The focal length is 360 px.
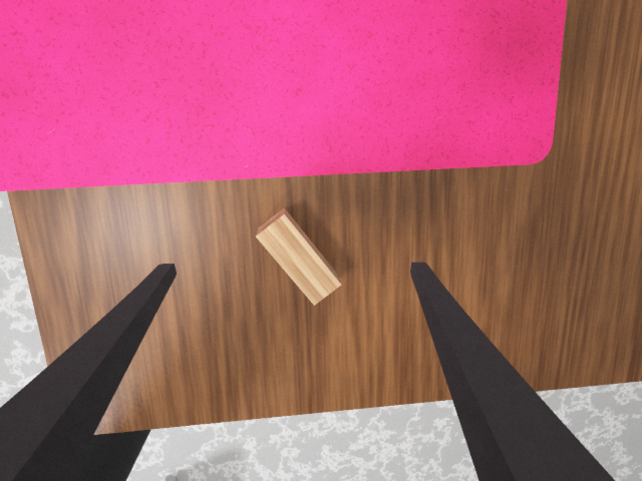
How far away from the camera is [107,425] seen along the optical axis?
0.282 m

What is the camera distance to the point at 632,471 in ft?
4.606

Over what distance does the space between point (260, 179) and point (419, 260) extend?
13.4 centimetres

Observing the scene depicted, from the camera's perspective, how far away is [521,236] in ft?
0.923

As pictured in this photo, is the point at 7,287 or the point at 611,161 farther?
the point at 7,287

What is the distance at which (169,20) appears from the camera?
224 mm

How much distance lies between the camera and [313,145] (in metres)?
0.249

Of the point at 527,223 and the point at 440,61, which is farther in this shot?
the point at 527,223

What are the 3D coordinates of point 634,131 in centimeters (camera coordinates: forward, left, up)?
(27.1, -23.7, 8.2)

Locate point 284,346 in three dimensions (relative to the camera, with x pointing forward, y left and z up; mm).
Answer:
(282, 29, -83)

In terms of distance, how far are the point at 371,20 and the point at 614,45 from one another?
0.177m

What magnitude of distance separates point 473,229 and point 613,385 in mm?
1489

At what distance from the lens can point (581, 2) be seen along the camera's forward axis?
24.6 cm

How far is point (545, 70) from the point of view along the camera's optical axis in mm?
254

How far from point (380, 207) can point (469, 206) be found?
69mm

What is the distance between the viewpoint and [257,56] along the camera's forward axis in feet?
0.765
